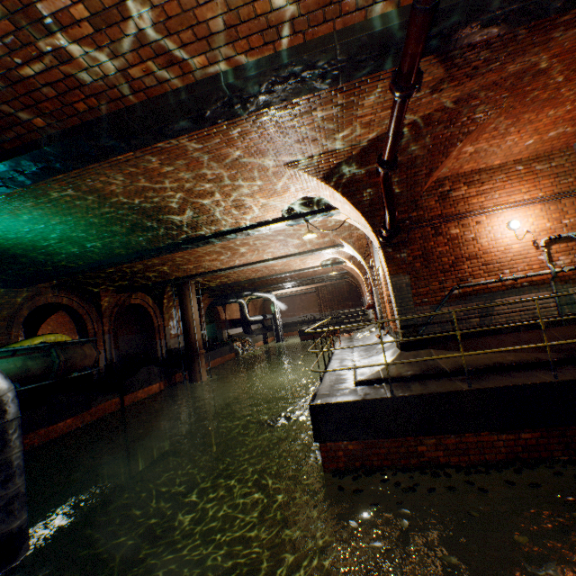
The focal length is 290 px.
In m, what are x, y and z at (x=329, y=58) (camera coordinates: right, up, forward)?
(0.45, 2.44, 3.07)

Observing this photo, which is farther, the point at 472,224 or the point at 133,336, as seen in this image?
the point at 133,336

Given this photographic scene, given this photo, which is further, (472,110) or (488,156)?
(488,156)

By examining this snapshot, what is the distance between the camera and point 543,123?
5.88m

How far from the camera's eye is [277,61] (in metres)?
3.04

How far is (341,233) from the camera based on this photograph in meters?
11.5

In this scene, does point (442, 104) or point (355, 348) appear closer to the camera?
point (442, 104)

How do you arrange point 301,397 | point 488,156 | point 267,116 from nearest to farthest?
point 267,116
point 488,156
point 301,397

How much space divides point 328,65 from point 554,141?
6475 millimetres

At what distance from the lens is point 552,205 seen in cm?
666

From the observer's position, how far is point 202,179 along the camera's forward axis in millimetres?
6043

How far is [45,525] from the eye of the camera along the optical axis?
30.6ft

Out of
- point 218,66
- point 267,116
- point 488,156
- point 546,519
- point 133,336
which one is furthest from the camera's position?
point 133,336

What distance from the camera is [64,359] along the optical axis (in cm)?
873

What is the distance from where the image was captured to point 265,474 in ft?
42.5

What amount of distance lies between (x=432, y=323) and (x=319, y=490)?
804 centimetres

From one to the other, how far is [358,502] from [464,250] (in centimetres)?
593

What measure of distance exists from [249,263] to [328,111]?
967 cm

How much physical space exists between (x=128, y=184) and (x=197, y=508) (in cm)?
1238

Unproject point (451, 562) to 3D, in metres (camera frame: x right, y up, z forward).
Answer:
(1.75, -2.94, 3.09)

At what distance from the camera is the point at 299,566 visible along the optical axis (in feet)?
25.4

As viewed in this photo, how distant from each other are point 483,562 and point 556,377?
126 inches

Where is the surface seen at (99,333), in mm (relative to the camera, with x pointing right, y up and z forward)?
(-9831, -2370, 15016)
